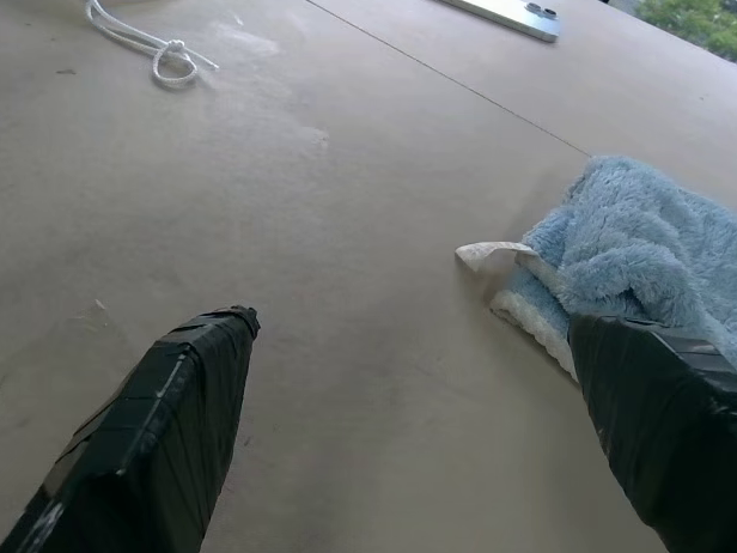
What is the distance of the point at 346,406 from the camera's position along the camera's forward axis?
0.465ft

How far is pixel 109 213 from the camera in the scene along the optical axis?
0.165 m

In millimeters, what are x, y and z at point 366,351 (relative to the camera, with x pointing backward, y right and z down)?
(-157, -1, 25)

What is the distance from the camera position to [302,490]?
12.2cm

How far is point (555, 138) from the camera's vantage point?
0.299m

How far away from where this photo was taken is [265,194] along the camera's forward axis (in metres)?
0.193

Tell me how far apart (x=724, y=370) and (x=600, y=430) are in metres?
0.028

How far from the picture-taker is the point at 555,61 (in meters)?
0.390

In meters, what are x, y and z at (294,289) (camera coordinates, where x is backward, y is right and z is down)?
(-0.166, -0.026, 0.005)

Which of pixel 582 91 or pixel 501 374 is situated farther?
pixel 582 91

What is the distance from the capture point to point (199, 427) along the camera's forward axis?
6.9 centimetres

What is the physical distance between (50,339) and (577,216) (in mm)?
195

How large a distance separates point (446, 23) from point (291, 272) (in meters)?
0.314

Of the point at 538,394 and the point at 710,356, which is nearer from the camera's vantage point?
the point at 710,356

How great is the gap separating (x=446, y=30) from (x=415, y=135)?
0.172 m

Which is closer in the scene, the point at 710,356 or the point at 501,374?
the point at 710,356

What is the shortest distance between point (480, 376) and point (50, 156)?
0.178 meters

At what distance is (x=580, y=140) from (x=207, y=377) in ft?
0.987

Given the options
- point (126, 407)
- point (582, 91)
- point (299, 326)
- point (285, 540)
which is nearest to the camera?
point (126, 407)

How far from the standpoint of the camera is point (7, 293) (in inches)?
5.34

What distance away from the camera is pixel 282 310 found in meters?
0.159

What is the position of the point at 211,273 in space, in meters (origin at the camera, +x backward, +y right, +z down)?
(-0.160, -0.054, -0.001)

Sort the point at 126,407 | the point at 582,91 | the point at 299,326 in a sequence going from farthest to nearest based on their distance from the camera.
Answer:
the point at 582,91
the point at 299,326
the point at 126,407
